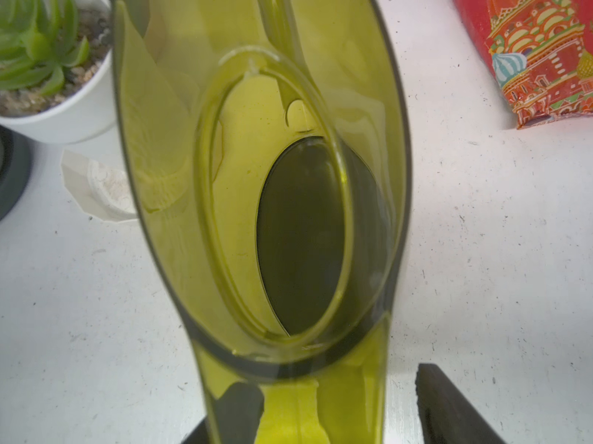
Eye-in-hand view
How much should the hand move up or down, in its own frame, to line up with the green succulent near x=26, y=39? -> It's 113mm up in the gripper's frame.
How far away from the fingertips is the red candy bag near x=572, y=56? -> 269mm, roughly.
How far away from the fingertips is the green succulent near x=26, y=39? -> 219mm, roughly.
